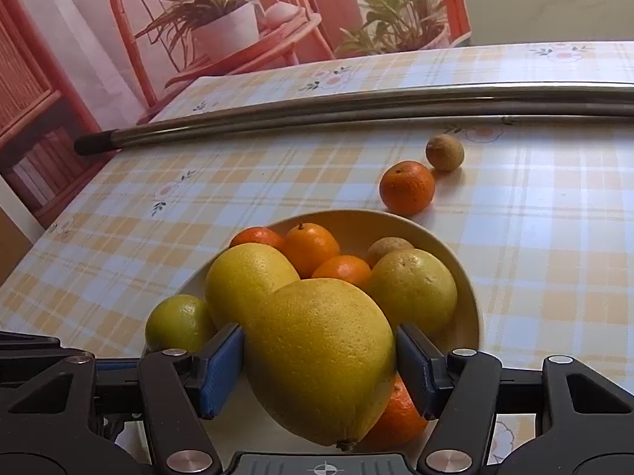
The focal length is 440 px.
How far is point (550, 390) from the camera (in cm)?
7.1
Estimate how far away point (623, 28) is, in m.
1.053
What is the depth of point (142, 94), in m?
0.779
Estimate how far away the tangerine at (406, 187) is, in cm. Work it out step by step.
Physical size ≈ 3.7 cm
Edge pixels: (383, 201), (431, 174)
Size in the image = √((431 - 383)² + (201 - 174)²) = 55 px
Distance = focal length × physical size / size in the image = 440 × 3.7 / 55 = 29.6 cm
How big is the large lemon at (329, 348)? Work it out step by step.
Physical size ≈ 4.6 cm
Edge pixels: (280, 424), (365, 294)
Size in the image = √((365 - 280)² + (424 - 294)²) = 155 px
